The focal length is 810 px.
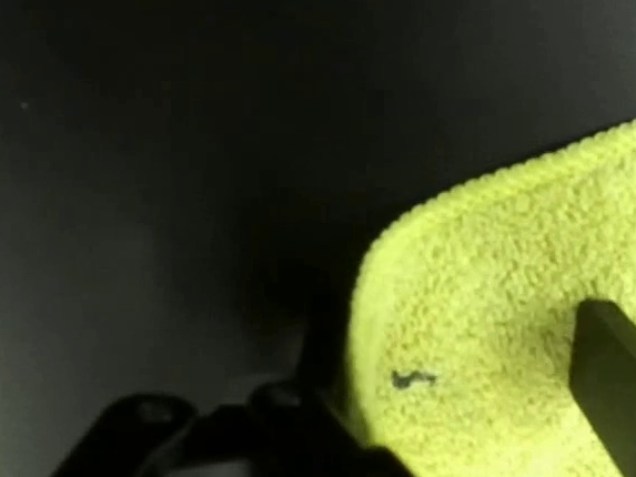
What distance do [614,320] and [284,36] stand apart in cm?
8.4

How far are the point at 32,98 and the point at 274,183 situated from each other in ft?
0.15

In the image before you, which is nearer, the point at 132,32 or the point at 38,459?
the point at 132,32

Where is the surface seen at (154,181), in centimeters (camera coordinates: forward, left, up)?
(15.4, 3.1, 1.1)

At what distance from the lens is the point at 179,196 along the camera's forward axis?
15.6 centimetres

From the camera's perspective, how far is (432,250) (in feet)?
0.54

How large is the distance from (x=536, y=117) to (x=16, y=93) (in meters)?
0.10

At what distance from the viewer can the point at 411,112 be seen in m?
0.16

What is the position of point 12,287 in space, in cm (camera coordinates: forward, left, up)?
(15.7, 5.9, -1.0)

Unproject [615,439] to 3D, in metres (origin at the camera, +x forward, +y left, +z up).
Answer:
(0.157, -0.057, -0.039)

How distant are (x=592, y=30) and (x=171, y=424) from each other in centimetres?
10.7

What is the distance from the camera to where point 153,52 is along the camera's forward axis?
0.15 meters

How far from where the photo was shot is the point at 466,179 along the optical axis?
6.39 inches

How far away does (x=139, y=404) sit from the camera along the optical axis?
11.7 centimetres

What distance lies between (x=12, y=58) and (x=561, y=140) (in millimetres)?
105

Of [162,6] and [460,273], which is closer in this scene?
[162,6]

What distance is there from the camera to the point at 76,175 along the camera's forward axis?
152 millimetres

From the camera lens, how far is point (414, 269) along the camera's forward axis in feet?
0.54

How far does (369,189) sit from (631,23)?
0.06 metres

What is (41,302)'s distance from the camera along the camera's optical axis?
159mm
